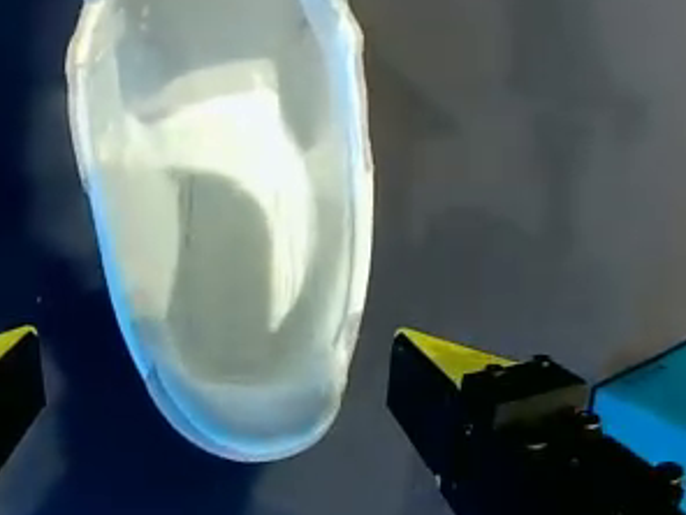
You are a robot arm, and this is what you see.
Camera-wise, the surface at <450, 305> or the surface at <75, 430>, which is closer? The surface at <75, 430>
Camera-wise, the surface at <19, 54> or the surface at <351, 402>, which is closer? The surface at <19, 54>
Range to the surface at <573, 126>? 27.9 cm
Camera-to-surface at <529, 126> range? 26.7 cm
Where along the depth axis is the surface at <279, 481>, counting from the camera? 25.0 cm
